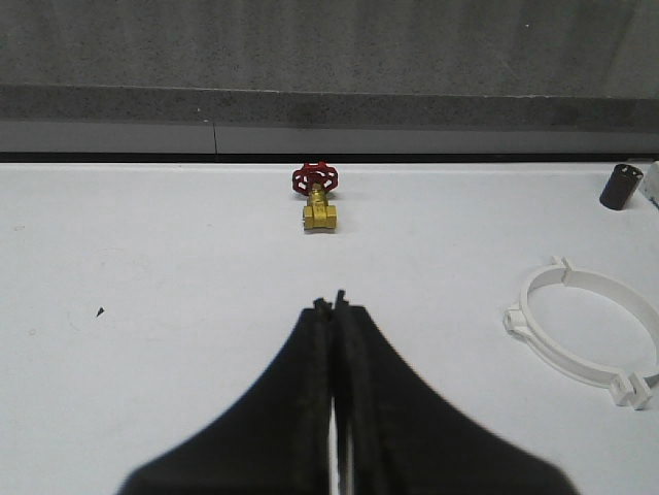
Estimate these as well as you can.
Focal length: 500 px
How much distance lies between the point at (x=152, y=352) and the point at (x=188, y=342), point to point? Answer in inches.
The distance separating the point at (x=152, y=352) and the point at (x=188, y=342) is roughly 1.1 in.
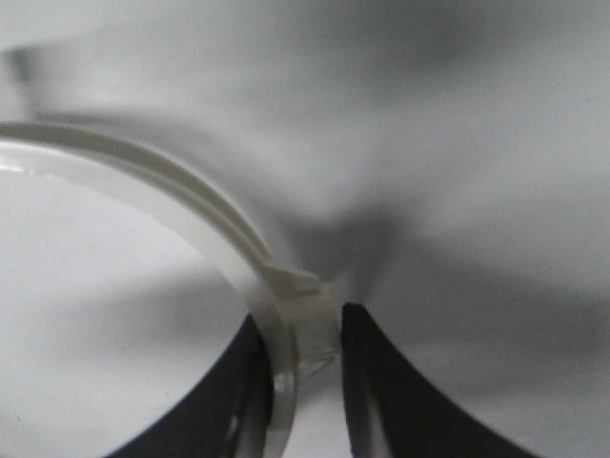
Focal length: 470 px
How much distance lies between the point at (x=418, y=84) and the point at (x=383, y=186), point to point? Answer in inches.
The distance separating the point at (x=418, y=84) and the point at (x=383, y=186) is roughly 1.0 in.
